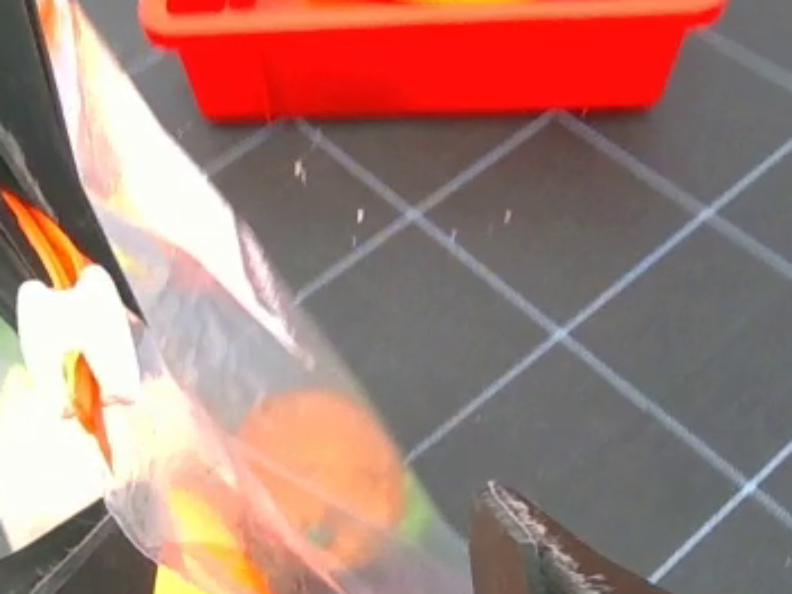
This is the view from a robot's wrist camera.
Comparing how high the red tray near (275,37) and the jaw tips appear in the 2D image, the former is higher.
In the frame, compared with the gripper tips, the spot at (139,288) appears higher.
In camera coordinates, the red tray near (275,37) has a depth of 440 mm.
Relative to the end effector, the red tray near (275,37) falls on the left.
